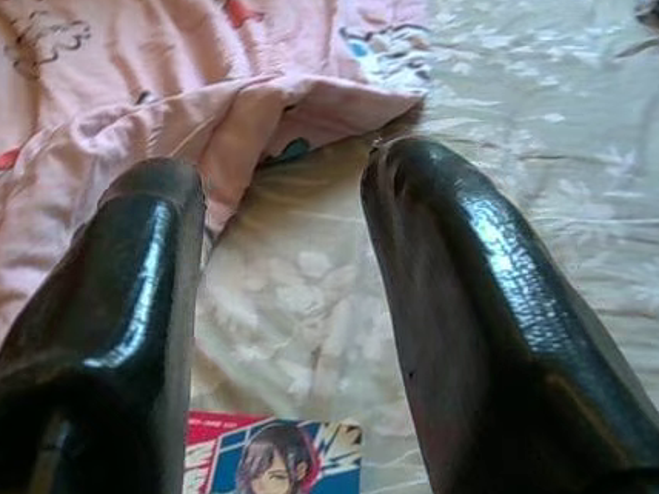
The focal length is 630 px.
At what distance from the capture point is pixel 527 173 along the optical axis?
674 millimetres

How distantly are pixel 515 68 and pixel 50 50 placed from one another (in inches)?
22.41

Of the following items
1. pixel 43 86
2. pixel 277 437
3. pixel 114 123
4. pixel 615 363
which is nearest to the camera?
pixel 615 363

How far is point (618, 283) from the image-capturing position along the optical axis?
0.580m

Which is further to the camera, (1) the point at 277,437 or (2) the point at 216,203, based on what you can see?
(2) the point at 216,203

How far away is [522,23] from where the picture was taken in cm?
89.4

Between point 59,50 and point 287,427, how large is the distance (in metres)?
0.509

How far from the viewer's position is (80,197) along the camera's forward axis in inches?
19.76

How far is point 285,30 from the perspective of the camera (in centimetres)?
78.7

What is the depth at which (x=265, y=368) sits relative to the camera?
46.8 cm

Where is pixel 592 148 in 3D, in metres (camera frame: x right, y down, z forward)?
(0.293, -0.110, 0.717)

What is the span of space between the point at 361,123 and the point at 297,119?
3.31 inches

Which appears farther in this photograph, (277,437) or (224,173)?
(224,173)

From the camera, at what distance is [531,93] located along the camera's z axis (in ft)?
2.556

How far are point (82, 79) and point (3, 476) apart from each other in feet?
2.218

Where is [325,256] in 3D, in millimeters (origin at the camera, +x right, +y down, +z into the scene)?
(-4, 8, 557)

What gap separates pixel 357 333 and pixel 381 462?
10.8 cm

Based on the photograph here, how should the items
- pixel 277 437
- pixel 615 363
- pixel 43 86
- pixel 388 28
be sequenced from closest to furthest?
pixel 615 363, pixel 277 437, pixel 43 86, pixel 388 28

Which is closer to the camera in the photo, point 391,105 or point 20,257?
point 20,257

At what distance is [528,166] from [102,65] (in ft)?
1.607

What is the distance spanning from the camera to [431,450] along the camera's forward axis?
83mm

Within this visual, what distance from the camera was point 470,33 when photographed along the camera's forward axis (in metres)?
0.863

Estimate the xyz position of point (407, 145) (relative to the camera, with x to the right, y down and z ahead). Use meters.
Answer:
(0.011, -0.014, 0.087)
